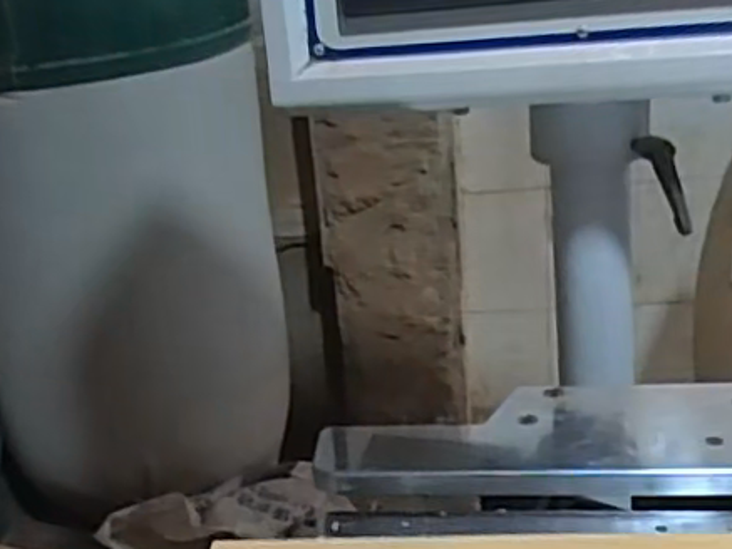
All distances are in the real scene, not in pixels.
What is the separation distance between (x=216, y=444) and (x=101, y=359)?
0.31m

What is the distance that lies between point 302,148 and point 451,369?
60.7 cm

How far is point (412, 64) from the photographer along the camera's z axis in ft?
2.24

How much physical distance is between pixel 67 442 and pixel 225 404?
30.9cm

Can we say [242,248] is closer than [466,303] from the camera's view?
Yes

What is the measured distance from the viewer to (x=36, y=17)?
1555mm

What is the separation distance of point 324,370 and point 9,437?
84.1 centimetres

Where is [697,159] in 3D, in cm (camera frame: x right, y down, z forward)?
(74.2, -25.7, 219.8)

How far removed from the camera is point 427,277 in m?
2.10

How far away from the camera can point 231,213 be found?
1856mm

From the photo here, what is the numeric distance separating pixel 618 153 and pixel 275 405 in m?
1.39

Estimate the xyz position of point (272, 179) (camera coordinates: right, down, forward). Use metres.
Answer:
(-0.216, -0.218, 2.218)

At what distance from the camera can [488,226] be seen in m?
2.27

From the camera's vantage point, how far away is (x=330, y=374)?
2.50 meters

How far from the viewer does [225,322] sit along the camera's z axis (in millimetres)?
1884

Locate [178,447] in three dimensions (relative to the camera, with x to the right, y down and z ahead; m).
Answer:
(-0.363, 0.335, 1.853)

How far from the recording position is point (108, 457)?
1779 millimetres

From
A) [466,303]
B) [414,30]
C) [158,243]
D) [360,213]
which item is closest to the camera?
[414,30]

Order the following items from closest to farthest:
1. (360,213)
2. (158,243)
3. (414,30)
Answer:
(414,30)
(158,243)
(360,213)

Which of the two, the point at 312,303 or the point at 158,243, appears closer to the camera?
the point at 158,243

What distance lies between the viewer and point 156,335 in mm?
1783

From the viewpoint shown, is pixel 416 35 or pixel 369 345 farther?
pixel 369 345

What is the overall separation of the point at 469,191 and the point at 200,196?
702 millimetres
